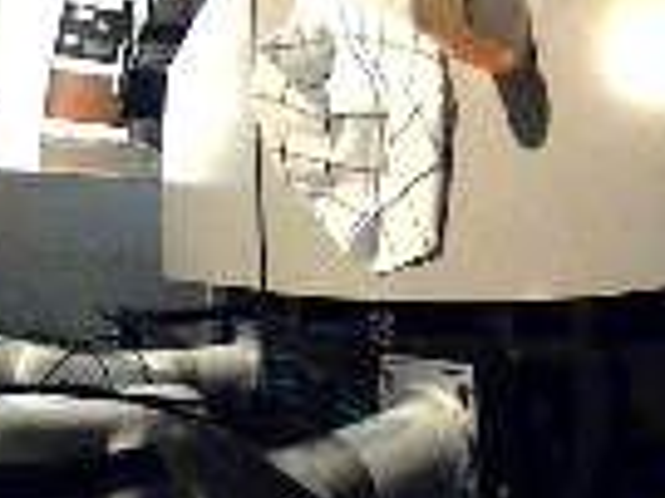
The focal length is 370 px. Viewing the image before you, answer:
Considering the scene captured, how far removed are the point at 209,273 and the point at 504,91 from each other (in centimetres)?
74.8

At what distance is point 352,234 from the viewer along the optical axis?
1.272 ft

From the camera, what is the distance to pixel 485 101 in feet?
0.940

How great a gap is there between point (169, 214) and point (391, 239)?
1.013 m

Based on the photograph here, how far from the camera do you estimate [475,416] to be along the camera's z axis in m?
0.364

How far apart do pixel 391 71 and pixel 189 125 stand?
826mm

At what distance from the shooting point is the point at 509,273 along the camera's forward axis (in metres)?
0.288

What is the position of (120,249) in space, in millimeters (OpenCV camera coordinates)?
(-1295, 56, 2114)

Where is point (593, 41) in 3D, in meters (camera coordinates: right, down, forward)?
(0.192, -0.134, 0.204)

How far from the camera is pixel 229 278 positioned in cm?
75.4

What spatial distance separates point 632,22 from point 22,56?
532.0 centimetres

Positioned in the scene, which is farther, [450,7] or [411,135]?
[411,135]

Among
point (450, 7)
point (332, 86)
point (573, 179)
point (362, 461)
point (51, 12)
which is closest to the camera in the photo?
point (450, 7)

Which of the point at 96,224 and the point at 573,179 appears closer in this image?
the point at 573,179

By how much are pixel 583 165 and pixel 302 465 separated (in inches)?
12.05

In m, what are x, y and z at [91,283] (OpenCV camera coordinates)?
(-1.445, 0.282, 2.035)

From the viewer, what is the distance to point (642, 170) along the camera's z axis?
7.76 inches

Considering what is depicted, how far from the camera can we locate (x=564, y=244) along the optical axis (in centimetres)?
25.0

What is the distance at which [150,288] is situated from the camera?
7.437 feet

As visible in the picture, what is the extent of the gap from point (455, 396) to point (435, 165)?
23.8 centimetres

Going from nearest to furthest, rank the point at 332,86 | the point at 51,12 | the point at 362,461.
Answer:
1. the point at 362,461
2. the point at 332,86
3. the point at 51,12

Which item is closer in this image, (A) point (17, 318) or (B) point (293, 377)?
(B) point (293, 377)

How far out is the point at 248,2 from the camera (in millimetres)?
661
